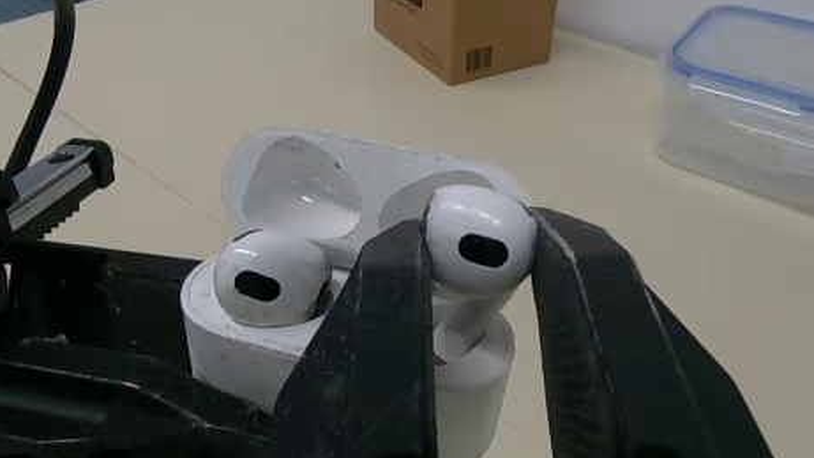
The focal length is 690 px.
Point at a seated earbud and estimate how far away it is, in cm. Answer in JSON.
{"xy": [272, 271], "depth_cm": 9.8}
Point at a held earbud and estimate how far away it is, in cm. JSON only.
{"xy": [481, 237], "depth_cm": 9.2}
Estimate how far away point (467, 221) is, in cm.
9.3
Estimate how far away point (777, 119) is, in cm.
40.2
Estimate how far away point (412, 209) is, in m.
0.106
